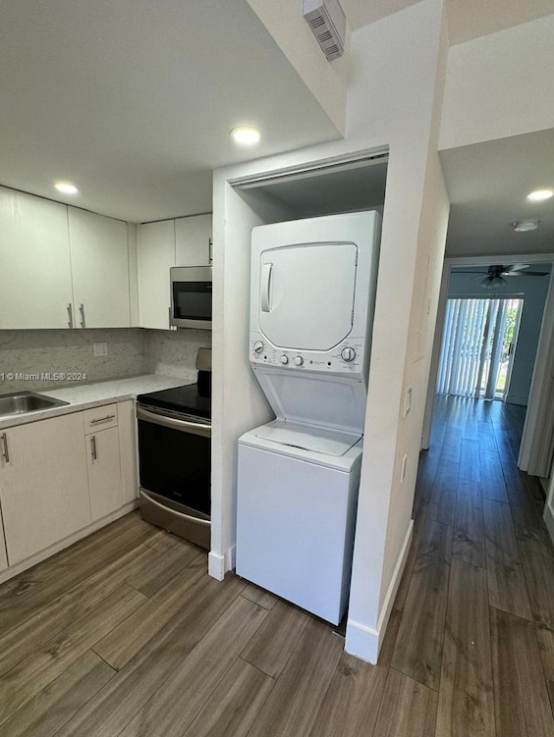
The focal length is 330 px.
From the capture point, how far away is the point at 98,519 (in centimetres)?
227

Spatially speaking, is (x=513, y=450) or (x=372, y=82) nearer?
(x=372, y=82)

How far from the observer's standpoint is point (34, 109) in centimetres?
119

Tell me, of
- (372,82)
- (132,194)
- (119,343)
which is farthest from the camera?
(119,343)

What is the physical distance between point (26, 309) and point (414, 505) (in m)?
3.19

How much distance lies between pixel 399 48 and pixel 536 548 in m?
2.95

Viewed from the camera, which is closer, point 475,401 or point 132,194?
point 132,194

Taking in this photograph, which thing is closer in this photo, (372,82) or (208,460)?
(372,82)

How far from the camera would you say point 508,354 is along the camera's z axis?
644 centimetres

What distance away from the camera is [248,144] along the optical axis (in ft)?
4.69

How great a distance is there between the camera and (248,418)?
1983 mm

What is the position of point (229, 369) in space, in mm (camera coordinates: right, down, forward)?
(-256, 7, 1783)

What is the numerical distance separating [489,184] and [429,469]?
269 centimetres

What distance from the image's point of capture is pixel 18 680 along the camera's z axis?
1.34 meters

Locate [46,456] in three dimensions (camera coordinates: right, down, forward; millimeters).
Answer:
(-1346, 518, 1923)

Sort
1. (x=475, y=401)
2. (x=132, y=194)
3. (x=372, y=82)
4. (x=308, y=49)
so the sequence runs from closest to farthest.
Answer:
1. (x=308, y=49)
2. (x=372, y=82)
3. (x=132, y=194)
4. (x=475, y=401)

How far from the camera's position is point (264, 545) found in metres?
1.76

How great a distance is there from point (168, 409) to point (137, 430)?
17.2 inches

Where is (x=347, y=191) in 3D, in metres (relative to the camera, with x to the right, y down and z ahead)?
(0.38, -0.96, 1.85)

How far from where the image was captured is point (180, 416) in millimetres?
2102

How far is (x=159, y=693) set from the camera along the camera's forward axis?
1.32 metres

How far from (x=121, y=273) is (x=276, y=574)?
7.95 feet

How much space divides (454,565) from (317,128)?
2.52 metres
